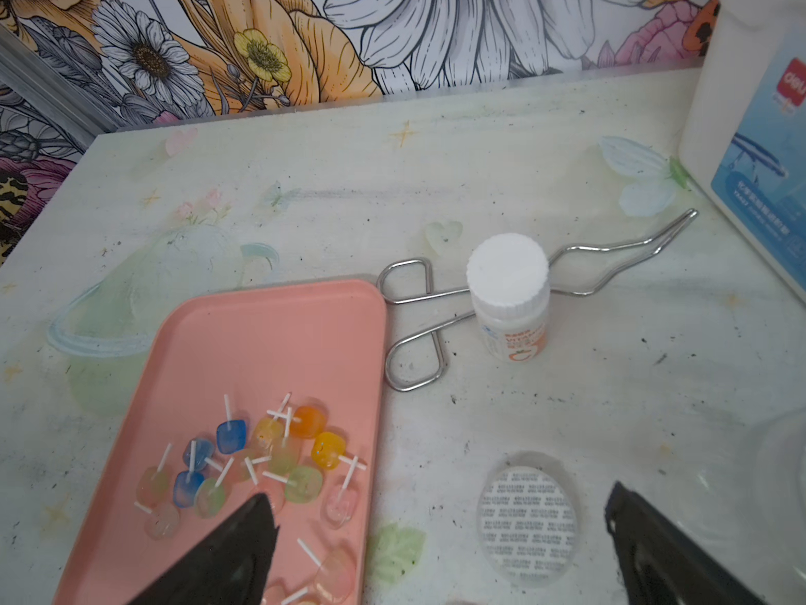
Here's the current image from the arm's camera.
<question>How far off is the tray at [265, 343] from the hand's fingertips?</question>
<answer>24.9 cm</answer>
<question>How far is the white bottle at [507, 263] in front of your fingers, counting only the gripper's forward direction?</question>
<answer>10.7 cm</answer>
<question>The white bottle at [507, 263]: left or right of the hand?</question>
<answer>right</answer>
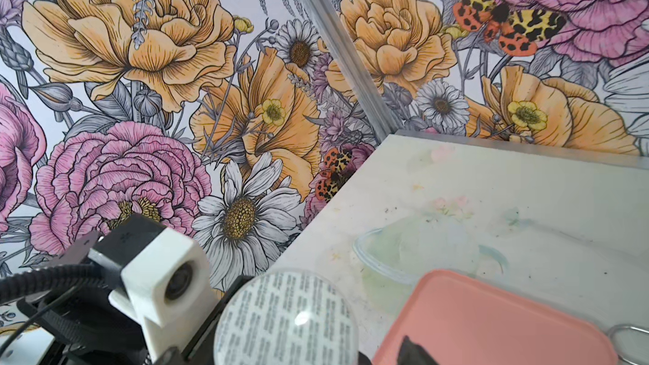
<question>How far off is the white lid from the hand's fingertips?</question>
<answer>0.5 cm</answer>
